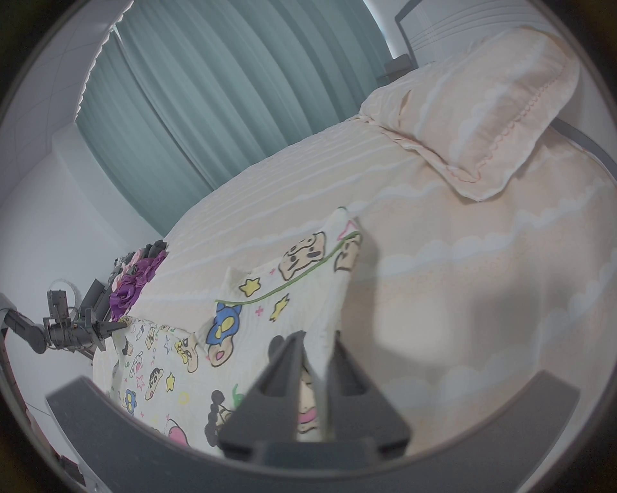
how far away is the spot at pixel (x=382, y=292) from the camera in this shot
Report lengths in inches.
3.8 inches

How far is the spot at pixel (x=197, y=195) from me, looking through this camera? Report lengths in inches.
58.8 inches

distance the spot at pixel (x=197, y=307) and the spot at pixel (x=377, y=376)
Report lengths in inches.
8.3 inches

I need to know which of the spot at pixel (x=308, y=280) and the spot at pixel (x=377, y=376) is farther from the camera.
The spot at pixel (x=308, y=280)

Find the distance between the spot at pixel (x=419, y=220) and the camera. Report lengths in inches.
4.6 inches

